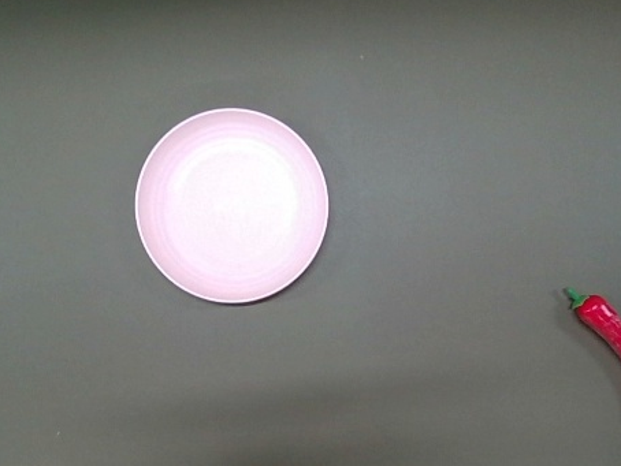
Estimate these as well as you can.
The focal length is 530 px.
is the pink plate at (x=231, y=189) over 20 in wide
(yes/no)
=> no
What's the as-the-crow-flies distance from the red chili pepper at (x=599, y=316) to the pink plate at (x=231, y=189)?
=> 16.0 in
